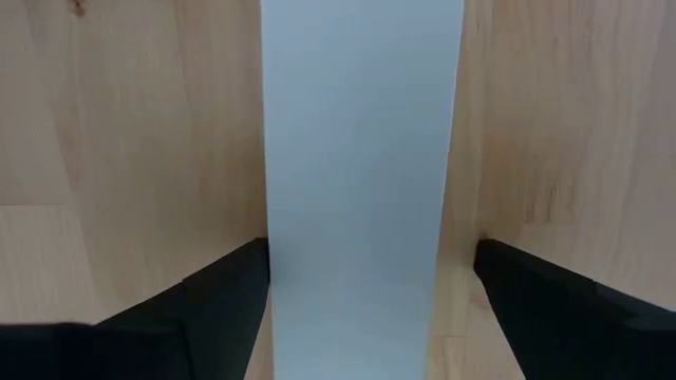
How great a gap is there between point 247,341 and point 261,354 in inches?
1.44

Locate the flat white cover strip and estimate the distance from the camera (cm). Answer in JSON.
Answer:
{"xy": [359, 158], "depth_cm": 8.3}

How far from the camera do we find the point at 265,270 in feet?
0.311

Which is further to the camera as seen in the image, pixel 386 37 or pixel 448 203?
pixel 448 203

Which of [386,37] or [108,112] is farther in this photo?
[108,112]

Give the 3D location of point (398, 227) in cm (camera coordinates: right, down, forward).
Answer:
(1.5, 0.9, 8.8)

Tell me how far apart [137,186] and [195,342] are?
61mm

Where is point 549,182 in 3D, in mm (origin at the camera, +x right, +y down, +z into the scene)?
(59, -3, 95)

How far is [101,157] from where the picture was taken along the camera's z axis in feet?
0.329

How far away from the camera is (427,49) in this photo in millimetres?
76

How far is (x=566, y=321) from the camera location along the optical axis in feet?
0.225

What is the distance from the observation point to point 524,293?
81mm

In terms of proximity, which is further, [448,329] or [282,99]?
[448,329]

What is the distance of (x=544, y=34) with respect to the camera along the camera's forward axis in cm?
8.5

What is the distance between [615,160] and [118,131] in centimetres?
13.9

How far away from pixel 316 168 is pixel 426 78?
0.033m

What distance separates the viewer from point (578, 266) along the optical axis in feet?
0.333

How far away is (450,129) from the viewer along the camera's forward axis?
81mm
